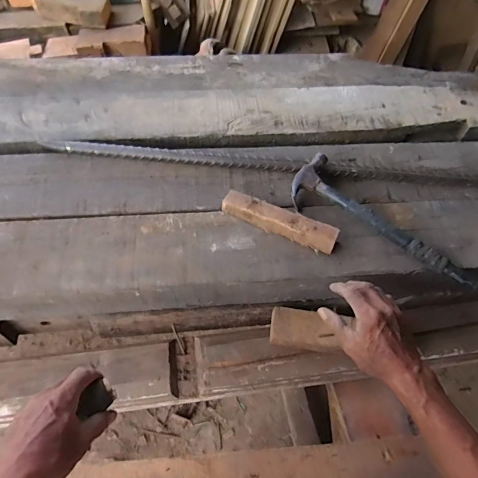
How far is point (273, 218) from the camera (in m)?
0.646
